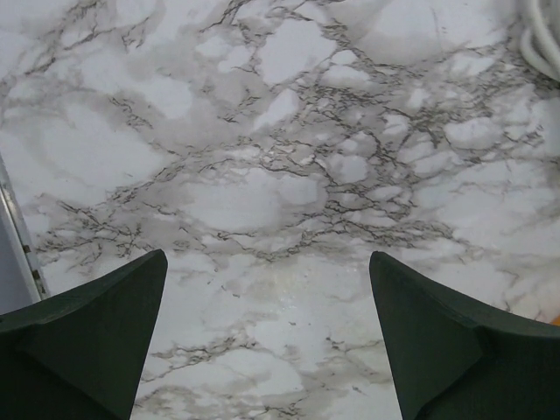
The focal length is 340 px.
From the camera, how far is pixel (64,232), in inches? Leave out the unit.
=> 12.0
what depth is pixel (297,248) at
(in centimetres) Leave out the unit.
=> 28.3
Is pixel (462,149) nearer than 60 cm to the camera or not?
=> Yes
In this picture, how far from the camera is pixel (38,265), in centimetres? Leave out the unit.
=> 31.7
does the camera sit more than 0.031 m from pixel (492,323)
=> Yes
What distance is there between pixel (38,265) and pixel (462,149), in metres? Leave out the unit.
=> 0.380
